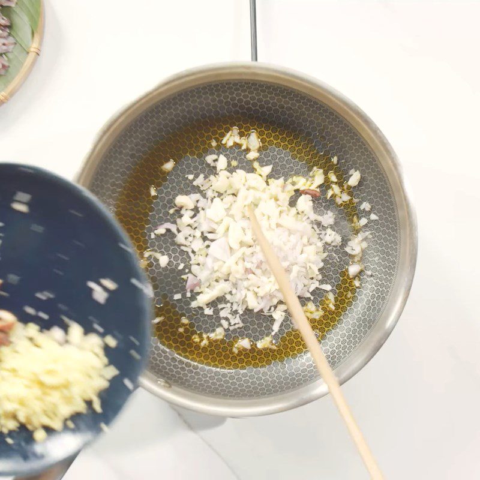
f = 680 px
Input: The spot at (x=303, y=279) or the spot at (x=53, y=197): which one is nearer the camera?
(a) the spot at (x=303, y=279)
(b) the spot at (x=53, y=197)
Output: (b) the spot at (x=53, y=197)
Input: Quick one: the spot at (x=78, y=211) nearer the lens than the pan rim?
(a) No
(b) Yes
Output: (b) Yes
Input: Please tell me the depth of the spot at (x=181, y=152) as seen from the camera.
(a) 61 centimeters
(b) 41 centimeters
(c) 28 centimeters
(d) 19 centimeters
Output: (a) 61 centimeters
